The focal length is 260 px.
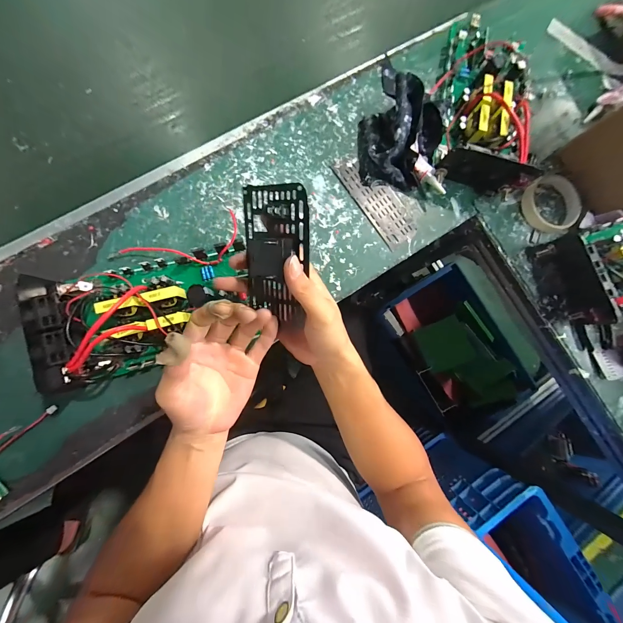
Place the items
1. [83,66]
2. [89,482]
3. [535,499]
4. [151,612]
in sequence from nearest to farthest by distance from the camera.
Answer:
[151,612], [535,499], [83,66], [89,482]

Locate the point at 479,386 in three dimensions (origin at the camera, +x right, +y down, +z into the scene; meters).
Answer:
(0.581, 0.261, 0.915)

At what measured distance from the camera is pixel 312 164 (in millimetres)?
387

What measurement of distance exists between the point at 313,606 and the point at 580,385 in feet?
1.61

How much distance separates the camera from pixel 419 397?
967 millimetres

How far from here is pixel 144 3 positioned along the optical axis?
631 millimetres

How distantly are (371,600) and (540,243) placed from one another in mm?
507

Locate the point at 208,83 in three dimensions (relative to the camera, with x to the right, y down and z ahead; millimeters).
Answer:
(-312, -692, 801)

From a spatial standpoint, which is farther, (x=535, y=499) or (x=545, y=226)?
(x=535, y=499)

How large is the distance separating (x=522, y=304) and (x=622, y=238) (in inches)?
5.54

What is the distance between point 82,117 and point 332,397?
506mm

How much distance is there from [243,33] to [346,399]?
1.01 meters

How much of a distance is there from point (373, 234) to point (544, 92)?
38.4 cm

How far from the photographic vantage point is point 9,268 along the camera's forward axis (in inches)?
13.24

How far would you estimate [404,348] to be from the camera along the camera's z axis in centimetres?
98.5

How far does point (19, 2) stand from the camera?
0.55 metres

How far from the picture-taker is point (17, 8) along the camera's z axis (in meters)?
0.55

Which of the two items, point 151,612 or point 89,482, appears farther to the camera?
point 89,482

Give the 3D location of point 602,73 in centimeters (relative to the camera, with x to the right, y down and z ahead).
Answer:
(49.4, -40.4, 44.7)

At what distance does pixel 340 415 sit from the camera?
321mm

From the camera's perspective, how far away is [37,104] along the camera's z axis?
13.21 inches

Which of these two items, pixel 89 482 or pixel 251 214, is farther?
pixel 89 482

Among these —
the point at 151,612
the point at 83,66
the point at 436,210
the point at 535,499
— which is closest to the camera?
the point at 151,612
